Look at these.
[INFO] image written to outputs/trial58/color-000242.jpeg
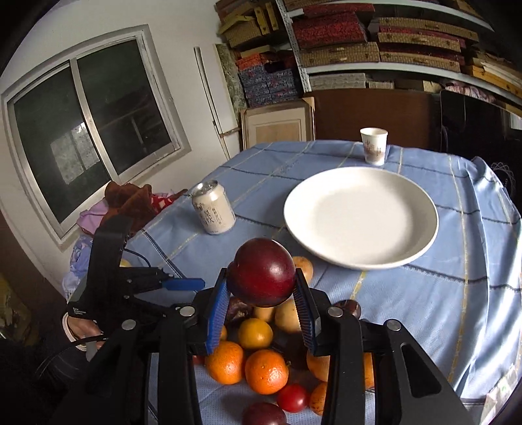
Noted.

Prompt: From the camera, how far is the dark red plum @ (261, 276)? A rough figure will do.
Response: 10 centimeters

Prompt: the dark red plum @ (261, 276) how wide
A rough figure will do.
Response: 4 centimeters

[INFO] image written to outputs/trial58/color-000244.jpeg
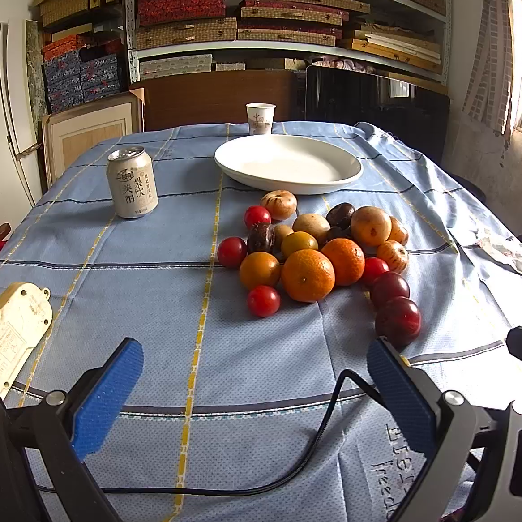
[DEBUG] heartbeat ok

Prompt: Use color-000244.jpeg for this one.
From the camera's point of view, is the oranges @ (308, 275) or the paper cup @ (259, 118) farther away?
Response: The paper cup

